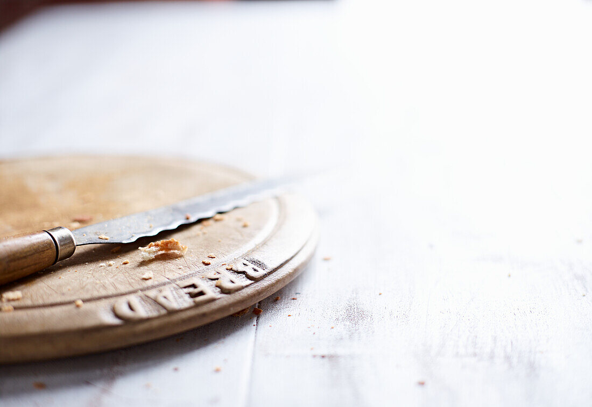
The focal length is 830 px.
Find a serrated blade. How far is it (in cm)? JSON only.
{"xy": [178, 212], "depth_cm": 57.0}
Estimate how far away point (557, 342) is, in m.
0.47
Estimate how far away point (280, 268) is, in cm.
51.7
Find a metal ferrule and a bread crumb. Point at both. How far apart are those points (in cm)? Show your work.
Metal ferrule: pixel (63, 242), depth ≈ 49.3 cm
Bread crumb: pixel (163, 249), depth ≈ 52.2 cm
Difference in the image plane ≈ 5.5 cm
Depth difference = 52.2 − 49.3 = 2.9 cm
Straight-line distance = √(difference in the image plane² + depth difference²) = √(5.5² + 2.9²) = 6.2 cm
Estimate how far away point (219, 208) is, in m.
0.58
